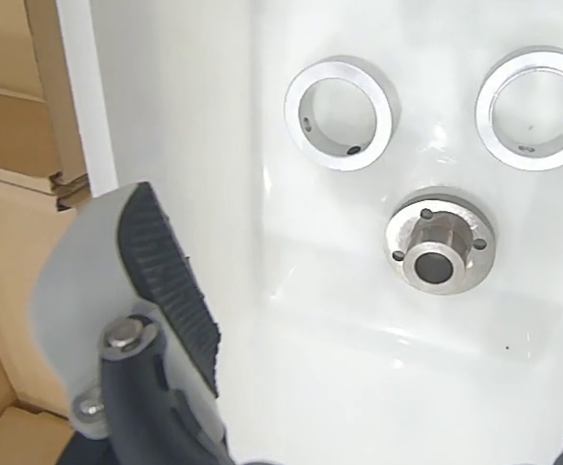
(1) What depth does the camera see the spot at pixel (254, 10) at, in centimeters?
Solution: About 20.6 cm.
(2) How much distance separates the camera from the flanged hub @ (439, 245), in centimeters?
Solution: Approximately 20.0 cm.
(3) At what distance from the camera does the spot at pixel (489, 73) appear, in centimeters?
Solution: It's about 17.2 cm away.
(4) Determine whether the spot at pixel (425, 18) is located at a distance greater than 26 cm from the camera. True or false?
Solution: false
